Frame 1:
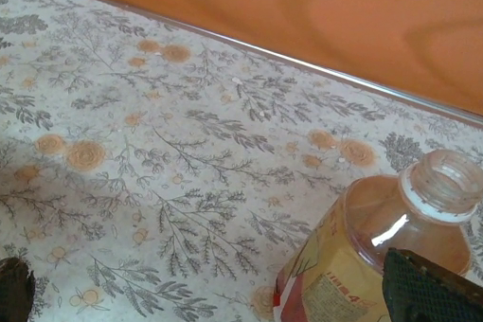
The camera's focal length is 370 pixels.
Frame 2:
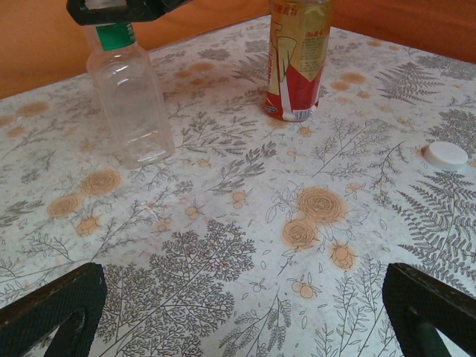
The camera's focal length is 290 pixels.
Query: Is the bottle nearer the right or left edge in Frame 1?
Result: right
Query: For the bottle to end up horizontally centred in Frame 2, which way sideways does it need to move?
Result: right
